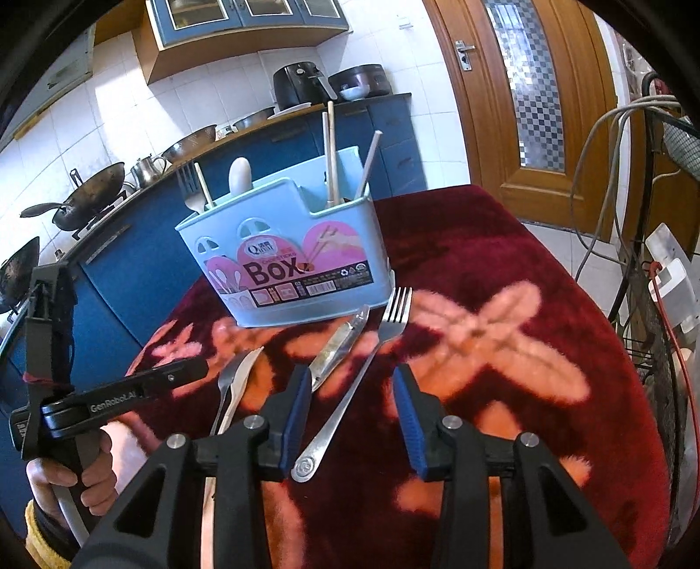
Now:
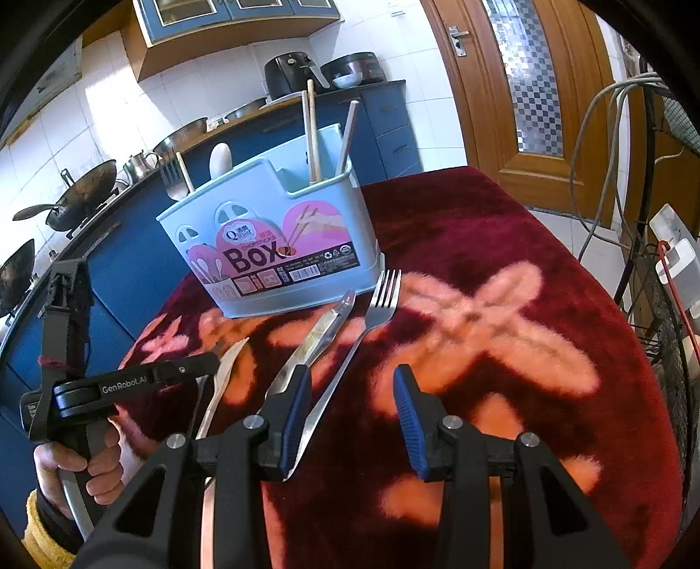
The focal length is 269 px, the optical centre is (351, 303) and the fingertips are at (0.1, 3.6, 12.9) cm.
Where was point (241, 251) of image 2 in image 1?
[261, 265]
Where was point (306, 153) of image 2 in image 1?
[325, 173]
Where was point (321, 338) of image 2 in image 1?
[337, 350]
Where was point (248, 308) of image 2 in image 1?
[264, 319]
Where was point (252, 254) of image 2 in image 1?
[271, 269]
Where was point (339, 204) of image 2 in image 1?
[357, 225]
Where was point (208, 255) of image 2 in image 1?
[228, 267]
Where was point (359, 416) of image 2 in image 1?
[377, 421]
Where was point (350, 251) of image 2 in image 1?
[365, 269]
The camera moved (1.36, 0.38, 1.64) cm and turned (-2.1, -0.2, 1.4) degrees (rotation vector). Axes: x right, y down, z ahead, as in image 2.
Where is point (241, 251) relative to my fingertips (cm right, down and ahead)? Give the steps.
In image 1: (261, 265)
Lens distortion: too large to triangulate
Estimated depth ~ 21.7 cm
Right of the camera ~ -9.5 cm
Down from the camera ~ -4.6 cm
Offset = (right, down, depth) - fingertips = (-9.5, -4.6, 21.7) - (0.1, 3.6, 12.9) = (-9.6, -8.2, 8.8) cm
Between the fingers? no
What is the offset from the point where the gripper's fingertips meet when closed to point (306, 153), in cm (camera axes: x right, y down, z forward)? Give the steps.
In image 1: (325, 173)
Lens distortion: too large to triangulate
Estimated depth ~ 21.6 cm
Right of the camera ~ -4.1 cm
Down from the camera ~ -13.8 cm
Offset = (right, down, depth) - fingertips = (-4.1, -13.8, 21.6) - (0.1, 3.6, 12.9) = (-4.2, -17.4, 8.7) cm
Between the fingers? no
